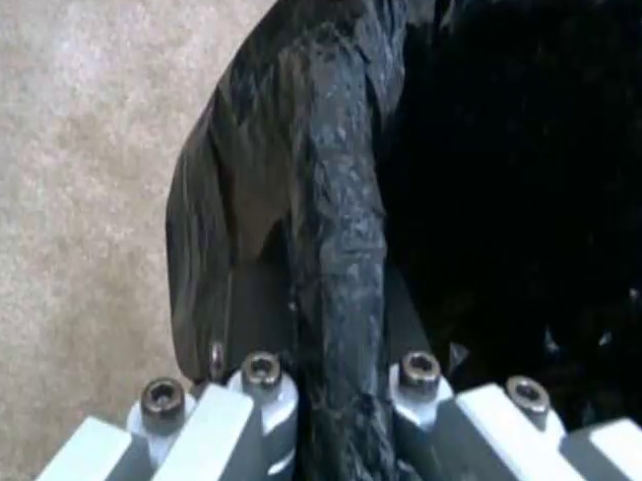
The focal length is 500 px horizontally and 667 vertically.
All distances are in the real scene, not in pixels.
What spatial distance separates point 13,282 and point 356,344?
410 millimetres

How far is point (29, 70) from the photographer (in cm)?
51.1

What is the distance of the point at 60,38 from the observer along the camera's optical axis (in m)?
0.56

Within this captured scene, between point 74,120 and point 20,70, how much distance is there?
0.230 ft

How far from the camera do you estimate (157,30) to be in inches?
26.03

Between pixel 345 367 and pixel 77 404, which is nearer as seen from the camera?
pixel 345 367

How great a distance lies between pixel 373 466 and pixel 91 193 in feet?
1.55

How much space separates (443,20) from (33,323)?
1.262 ft

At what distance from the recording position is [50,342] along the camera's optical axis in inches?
15.50

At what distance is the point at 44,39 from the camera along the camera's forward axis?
0.54m

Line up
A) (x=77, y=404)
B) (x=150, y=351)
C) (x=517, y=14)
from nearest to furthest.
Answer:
(x=517, y=14)
(x=77, y=404)
(x=150, y=351)

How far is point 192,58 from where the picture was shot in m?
0.68

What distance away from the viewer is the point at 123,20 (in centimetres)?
63.1

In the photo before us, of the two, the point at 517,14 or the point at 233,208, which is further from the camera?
the point at 517,14

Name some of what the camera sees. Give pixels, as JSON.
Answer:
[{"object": "bin", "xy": [549, 144]}]

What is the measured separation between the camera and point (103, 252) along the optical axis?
0.46 metres

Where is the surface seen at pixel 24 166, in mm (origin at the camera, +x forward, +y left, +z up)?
(454, 289, 54)

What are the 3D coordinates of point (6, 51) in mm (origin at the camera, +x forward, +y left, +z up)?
(504, 341, 155)
